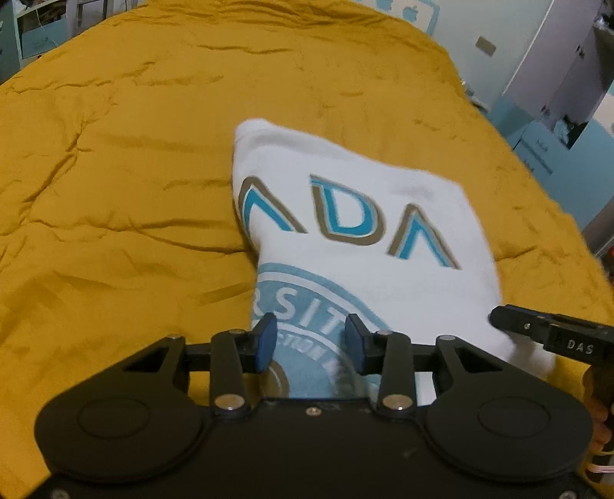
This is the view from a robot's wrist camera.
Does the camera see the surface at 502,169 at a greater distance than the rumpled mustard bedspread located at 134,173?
Yes
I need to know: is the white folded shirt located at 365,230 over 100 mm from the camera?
Yes
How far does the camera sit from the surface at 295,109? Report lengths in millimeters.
401 mm
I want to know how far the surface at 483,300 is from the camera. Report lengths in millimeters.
233 mm
